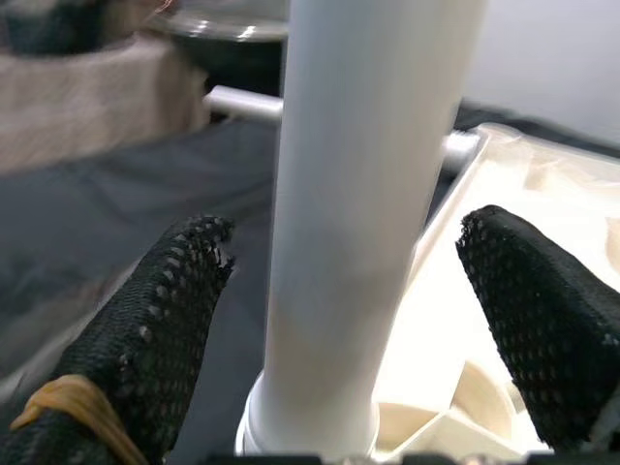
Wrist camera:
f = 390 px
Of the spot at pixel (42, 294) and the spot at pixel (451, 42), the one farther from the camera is the spot at pixel (42, 294).
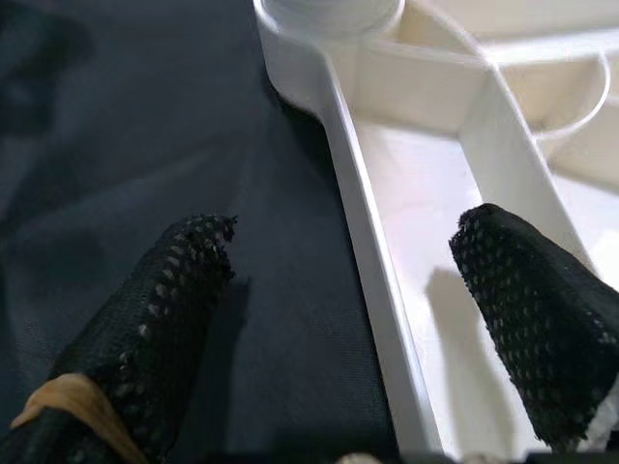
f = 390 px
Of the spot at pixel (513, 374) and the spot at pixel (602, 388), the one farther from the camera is the spot at pixel (513, 374).
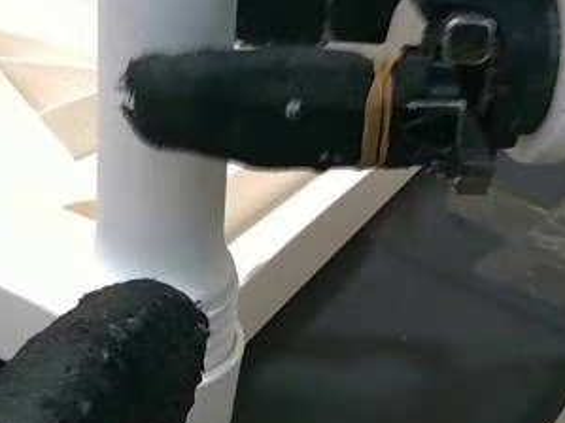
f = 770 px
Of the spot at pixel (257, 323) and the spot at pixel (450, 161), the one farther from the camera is the spot at pixel (257, 323).
